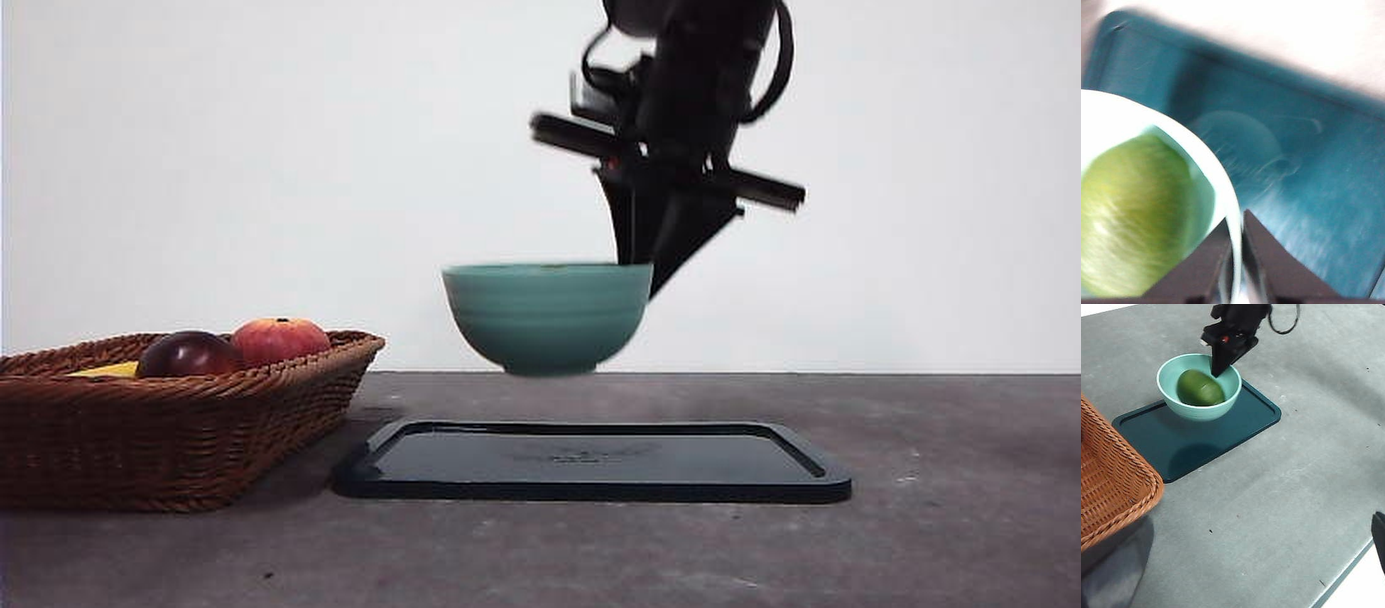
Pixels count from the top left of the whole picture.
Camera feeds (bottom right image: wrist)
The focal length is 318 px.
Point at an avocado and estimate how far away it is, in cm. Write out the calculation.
Pixel: (1200, 387)
Edges: (1176, 387), (1221, 387)
Size in pixels = 1221 - 1176 = 45 px
Physical size ≈ 7.2 cm
Depth = focal length · physical size / size in pixels = 318 · 7.2 / 45 = 50.9 cm
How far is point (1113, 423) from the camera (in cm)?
53.1
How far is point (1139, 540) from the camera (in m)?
0.111
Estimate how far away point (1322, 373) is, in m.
0.727
